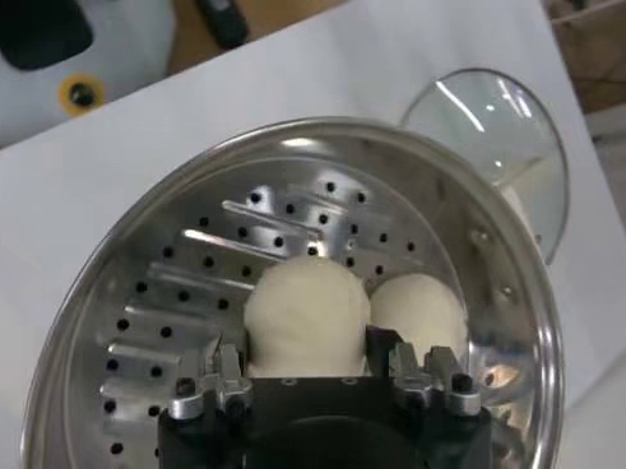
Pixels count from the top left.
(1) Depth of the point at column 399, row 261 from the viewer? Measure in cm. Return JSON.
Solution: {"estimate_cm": 31.3}
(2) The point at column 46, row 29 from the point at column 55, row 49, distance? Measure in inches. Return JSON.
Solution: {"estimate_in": 1.4}
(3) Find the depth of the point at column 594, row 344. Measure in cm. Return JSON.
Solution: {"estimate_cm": 61.7}
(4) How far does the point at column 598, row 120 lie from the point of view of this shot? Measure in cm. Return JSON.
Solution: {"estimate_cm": 126.5}
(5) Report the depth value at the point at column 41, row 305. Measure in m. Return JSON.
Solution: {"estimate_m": 0.341}
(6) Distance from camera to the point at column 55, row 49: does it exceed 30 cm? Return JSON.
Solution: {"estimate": true}
